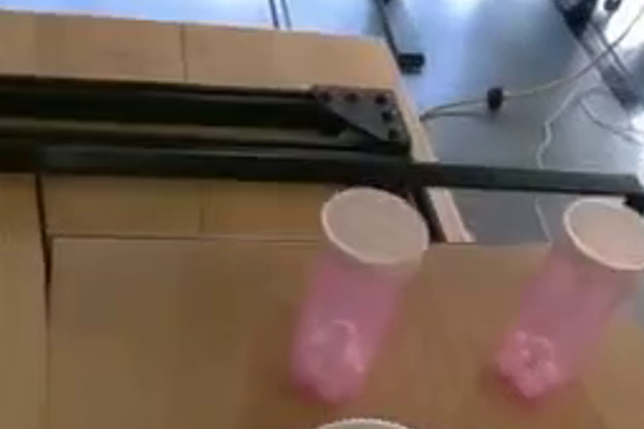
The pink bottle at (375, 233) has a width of 0.022 m.
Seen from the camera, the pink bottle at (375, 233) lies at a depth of 0.194 m.
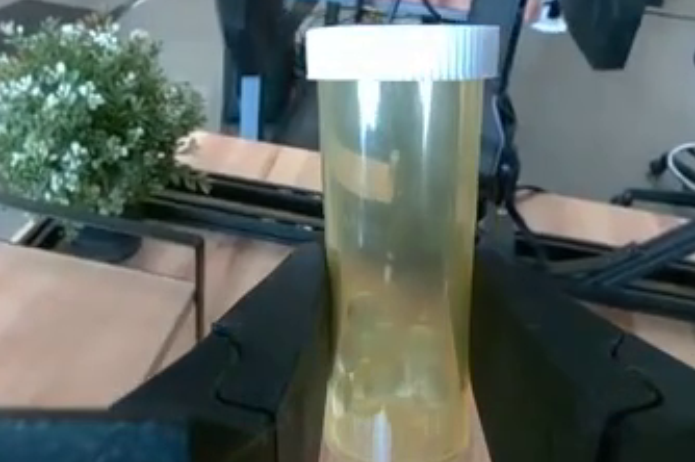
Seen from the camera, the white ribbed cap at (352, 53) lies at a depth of 0.094 m.
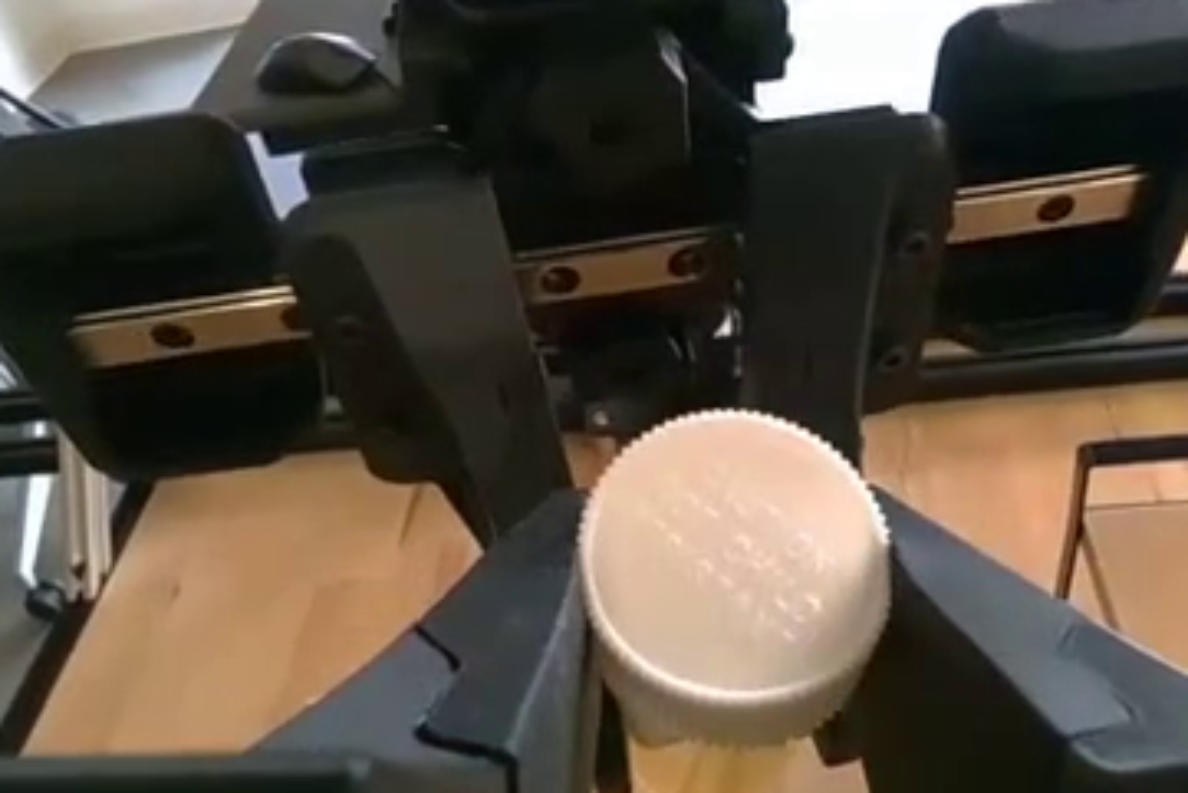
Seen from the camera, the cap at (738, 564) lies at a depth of 0.088 m.
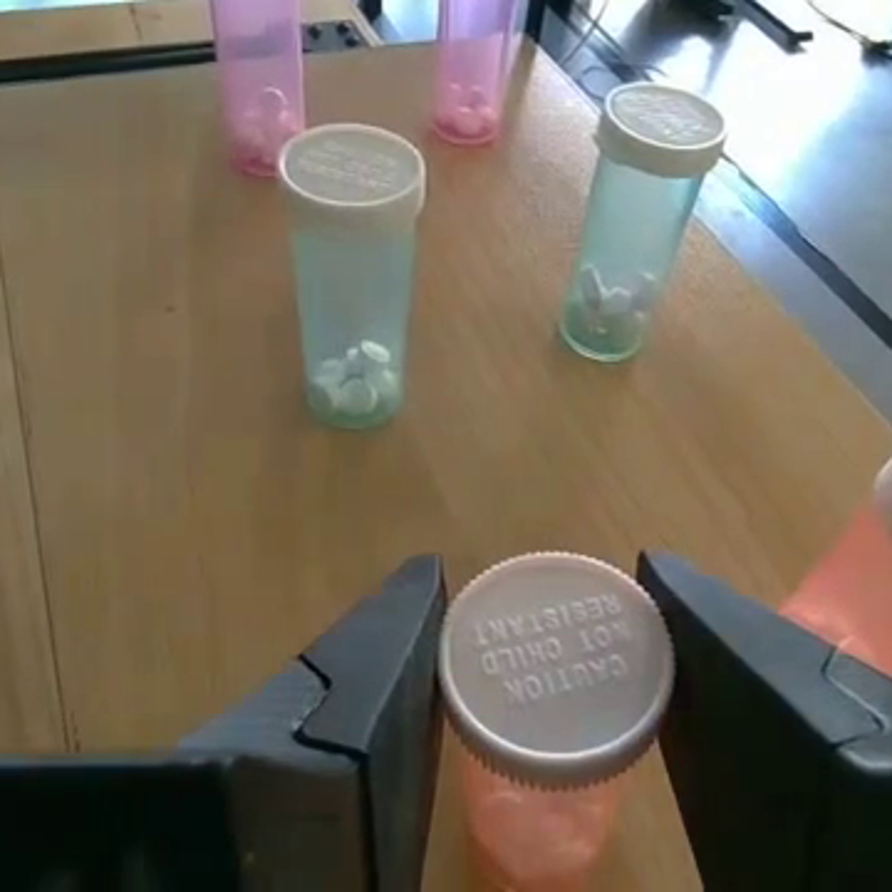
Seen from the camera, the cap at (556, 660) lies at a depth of 0.085 m.
